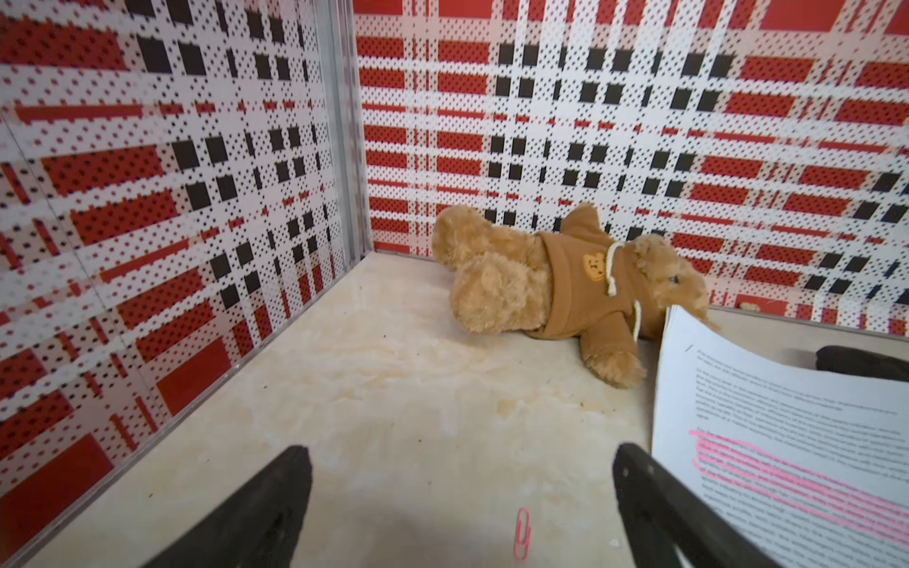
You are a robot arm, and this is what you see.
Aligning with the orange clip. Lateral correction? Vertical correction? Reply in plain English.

Shift 3.9 cm to the right and 13.5 cm down.

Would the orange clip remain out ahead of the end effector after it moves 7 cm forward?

No

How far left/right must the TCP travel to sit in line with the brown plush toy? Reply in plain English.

11.5 cm to the right to line up with the brown plush toy.

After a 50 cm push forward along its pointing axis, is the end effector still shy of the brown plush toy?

No

